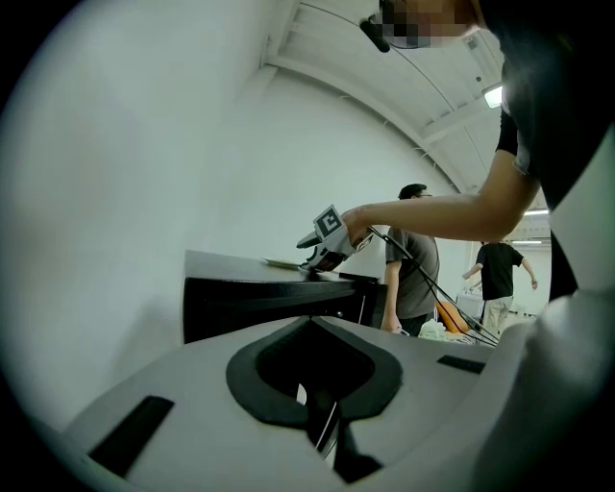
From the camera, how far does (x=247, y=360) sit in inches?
2.06

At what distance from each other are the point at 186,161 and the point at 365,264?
59.20 inches

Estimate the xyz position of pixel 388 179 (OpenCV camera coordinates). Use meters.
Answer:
(0.804, -0.663, 1.265)

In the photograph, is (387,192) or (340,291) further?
(387,192)

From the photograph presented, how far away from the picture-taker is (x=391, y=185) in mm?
1277

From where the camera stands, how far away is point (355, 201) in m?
1.125

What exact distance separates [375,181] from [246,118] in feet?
3.845

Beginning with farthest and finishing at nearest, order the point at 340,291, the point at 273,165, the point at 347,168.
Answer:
the point at 347,168 → the point at 273,165 → the point at 340,291

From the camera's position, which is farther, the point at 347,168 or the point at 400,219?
the point at 347,168

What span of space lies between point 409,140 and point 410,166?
399mm

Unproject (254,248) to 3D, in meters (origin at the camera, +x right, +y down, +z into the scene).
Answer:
(-0.330, 0.017, 0.860)

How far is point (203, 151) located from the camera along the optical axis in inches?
27.35

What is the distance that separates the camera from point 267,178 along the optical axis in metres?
0.877

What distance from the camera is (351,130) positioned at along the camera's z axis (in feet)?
3.629

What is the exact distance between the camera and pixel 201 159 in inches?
27.36

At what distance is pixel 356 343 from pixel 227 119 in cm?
127.7

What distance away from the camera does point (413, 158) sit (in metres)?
1.445

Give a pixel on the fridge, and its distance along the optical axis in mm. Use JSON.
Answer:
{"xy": [258, 298], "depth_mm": 148}
